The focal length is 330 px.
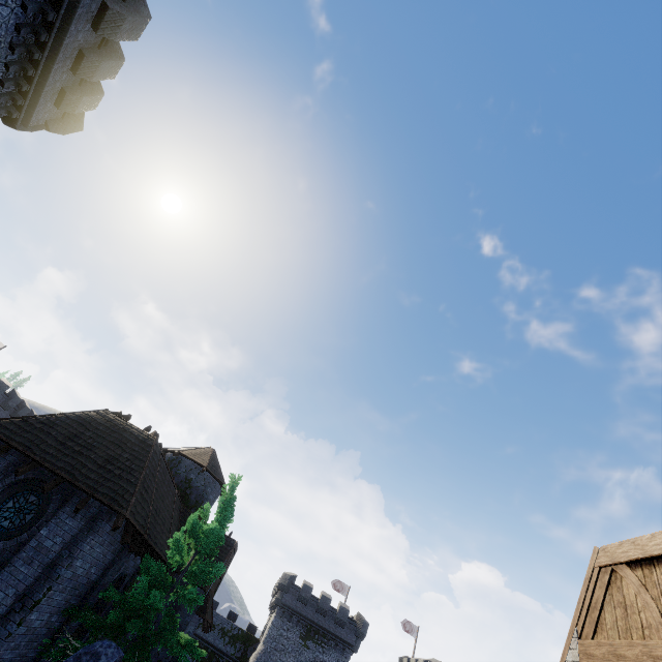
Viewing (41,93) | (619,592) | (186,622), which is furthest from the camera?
(186,622)

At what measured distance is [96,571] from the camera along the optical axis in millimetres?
12609

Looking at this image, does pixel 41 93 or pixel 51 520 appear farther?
pixel 41 93

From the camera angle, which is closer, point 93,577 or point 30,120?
point 93,577

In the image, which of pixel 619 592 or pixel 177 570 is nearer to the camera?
pixel 619 592

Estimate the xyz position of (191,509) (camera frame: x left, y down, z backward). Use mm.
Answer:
(10022, 12853, -23844)

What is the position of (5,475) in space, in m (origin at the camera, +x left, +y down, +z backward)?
(11.95, 5.30, -12.16)

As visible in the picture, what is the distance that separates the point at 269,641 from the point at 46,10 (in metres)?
53.5

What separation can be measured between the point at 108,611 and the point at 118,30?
2463 centimetres

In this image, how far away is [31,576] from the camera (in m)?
10.3

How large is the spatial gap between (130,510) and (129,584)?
7135 millimetres

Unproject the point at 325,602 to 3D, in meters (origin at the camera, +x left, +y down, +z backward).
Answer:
(0.70, 33.20, -40.47)

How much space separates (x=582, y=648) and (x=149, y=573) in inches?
543

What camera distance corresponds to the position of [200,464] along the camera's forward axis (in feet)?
81.7

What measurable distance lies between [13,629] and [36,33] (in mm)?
19465

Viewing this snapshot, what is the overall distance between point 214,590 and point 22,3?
3244 cm

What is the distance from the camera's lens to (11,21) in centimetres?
1112

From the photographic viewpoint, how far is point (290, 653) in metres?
37.6

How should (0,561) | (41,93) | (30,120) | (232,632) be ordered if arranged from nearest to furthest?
1. (0,561)
2. (41,93)
3. (30,120)
4. (232,632)

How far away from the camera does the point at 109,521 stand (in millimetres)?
11875

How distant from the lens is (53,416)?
565 inches

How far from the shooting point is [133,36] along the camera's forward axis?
13555mm

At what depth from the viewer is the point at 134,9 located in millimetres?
12594
